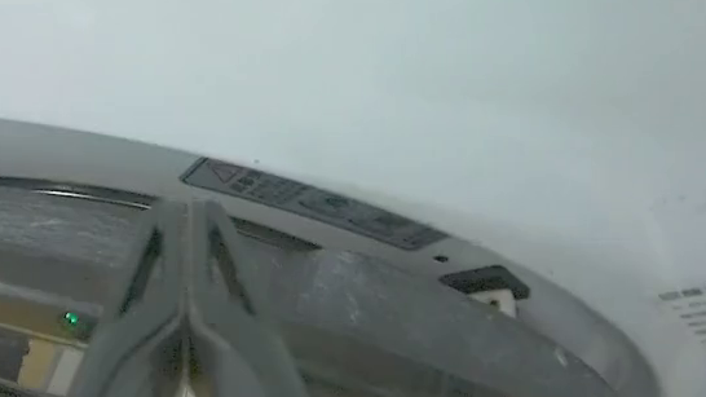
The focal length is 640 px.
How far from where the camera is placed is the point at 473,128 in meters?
0.148

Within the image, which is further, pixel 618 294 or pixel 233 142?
pixel 618 294

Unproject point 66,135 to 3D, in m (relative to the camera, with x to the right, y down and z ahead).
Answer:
(-0.074, -0.017, 0.155)

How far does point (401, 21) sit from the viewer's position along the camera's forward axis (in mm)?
124

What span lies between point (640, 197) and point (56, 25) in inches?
5.34

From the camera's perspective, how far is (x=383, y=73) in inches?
5.32

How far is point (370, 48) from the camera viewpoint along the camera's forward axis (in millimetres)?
130

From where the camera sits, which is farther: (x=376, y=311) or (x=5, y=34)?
(x=376, y=311)

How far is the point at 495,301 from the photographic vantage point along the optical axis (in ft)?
0.663

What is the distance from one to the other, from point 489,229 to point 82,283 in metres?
0.105

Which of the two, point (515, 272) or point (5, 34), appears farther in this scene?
point (515, 272)

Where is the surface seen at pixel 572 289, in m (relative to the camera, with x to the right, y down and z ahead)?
(0.059, 0.025, 0.201)

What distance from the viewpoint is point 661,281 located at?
19.5 centimetres

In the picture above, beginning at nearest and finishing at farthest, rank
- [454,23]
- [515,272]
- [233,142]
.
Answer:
[454,23] < [233,142] < [515,272]

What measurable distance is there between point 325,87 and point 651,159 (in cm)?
7.0

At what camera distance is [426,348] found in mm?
174

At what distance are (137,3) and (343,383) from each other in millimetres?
94

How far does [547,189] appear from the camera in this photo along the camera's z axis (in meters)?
0.164

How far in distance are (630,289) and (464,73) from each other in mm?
97

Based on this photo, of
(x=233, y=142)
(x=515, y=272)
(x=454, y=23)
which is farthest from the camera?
(x=515, y=272)

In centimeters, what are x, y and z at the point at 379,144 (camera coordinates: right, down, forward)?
(0.5, -1.3, 15.3)

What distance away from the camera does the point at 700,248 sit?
7.09 inches
